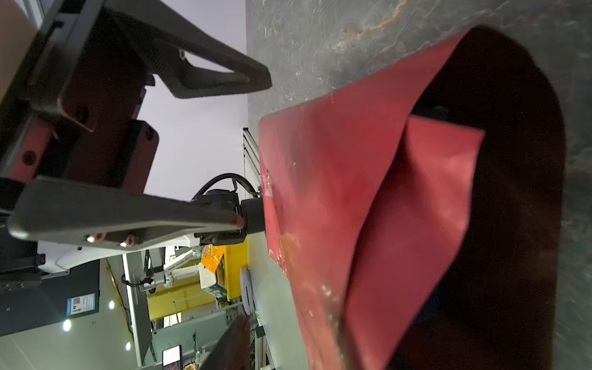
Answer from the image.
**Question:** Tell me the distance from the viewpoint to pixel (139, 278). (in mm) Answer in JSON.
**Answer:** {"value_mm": 898}

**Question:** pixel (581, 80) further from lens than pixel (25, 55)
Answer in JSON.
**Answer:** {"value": false}

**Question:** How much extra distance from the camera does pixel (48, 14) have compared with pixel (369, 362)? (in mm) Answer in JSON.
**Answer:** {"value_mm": 58}

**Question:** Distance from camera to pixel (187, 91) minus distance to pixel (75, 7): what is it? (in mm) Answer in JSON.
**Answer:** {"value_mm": 44}

